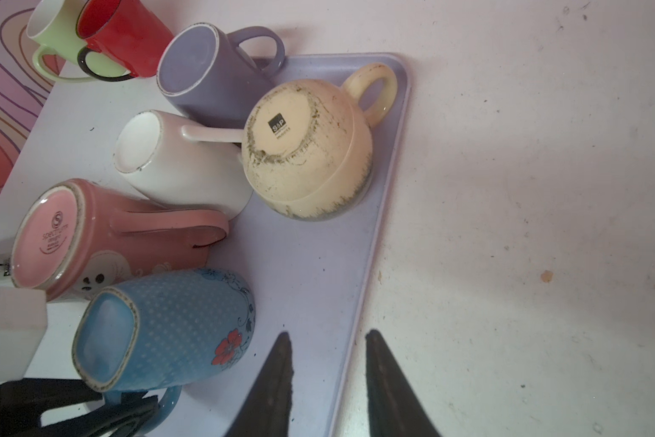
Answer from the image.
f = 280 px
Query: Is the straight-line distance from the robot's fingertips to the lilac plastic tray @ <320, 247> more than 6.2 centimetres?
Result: Yes
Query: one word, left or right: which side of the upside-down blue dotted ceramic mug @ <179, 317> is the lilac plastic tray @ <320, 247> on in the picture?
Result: Right
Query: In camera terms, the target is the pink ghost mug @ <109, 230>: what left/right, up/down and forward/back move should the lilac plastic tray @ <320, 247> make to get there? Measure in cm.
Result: Left by 14.9 centimetres, then up by 2.1 centimetres, then back by 4.5 centimetres
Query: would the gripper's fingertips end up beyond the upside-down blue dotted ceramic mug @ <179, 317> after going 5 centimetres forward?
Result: No
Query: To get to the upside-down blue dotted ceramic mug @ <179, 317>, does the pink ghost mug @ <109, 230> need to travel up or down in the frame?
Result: Down
